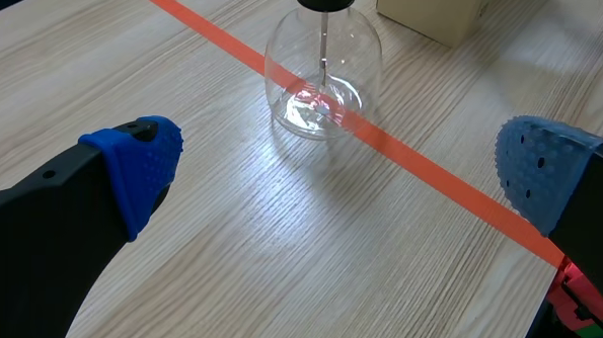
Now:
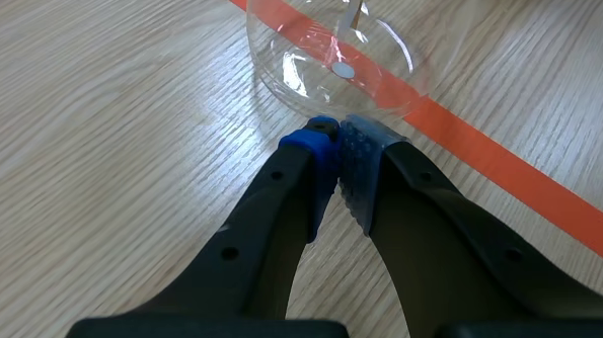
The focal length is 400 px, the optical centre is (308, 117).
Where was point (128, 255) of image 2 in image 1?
[207, 205]
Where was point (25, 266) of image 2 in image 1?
[159, 210]
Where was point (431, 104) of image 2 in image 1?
[373, 127]
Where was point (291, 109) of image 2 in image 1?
[291, 133]
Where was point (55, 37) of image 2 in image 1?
[162, 98]
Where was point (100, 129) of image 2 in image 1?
[190, 145]
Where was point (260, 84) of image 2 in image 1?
[274, 120]
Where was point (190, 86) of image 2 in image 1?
[236, 122]
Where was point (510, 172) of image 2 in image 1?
[415, 163]
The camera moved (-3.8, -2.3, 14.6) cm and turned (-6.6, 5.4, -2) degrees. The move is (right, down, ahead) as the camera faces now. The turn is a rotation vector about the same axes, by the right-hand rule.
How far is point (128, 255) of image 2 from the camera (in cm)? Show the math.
Same point in image 1: (207, 205)
Lens distortion: small
With the camera's turn undone = (207, 205) rotated by (6.6, -5.4, 2) degrees = (166, 155)
Shift in y = 155 - 255 = -100 px
Pixels from centre = 155 - 117 = 38 px
Depth = (focal length × move down - pixels from centre × move ahead) / shift = (400 × (-2.3) - 38 × 14.6) / (-100) = (-920 - 554.8) / (-100) = -1474.8 / (-100) = 14.7 cm
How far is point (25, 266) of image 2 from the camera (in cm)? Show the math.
Same point in image 1: (159, 210)
Lens distortion: small
With the camera's turn undone = (159, 210) rotated by (6.6, -5.4, 2) degrees = (115, 159)
Shift in y = 159 - 266 = -107 px
Pixels from centre = 159 - 117 = 42 px
Depth = (focal length × move down - pixels from centre × move ahead) / shift = (400 × (-2.3) - 42 × 14.6) / (-107) = (-920 - 613.2) / (-107) = -1533.2 / (-107) = 14.3 cm
